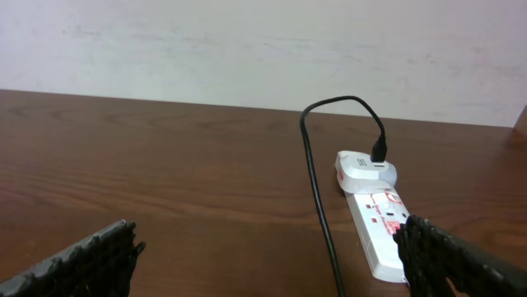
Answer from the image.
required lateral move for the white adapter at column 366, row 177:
right
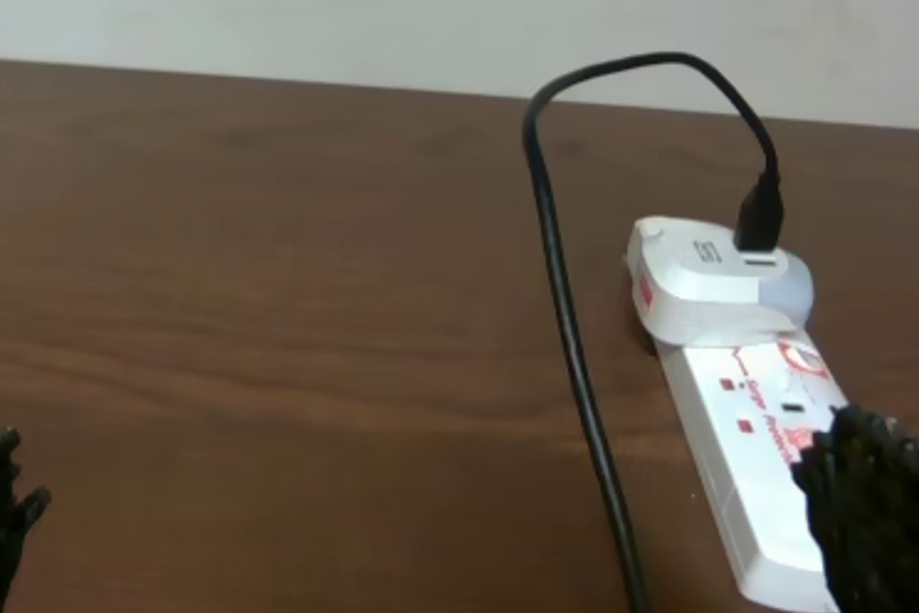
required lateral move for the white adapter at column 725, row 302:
right
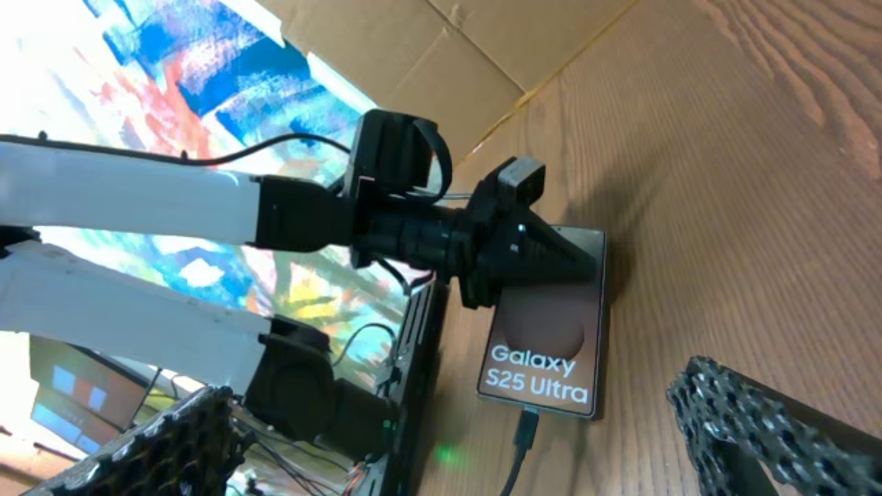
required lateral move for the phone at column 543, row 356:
right
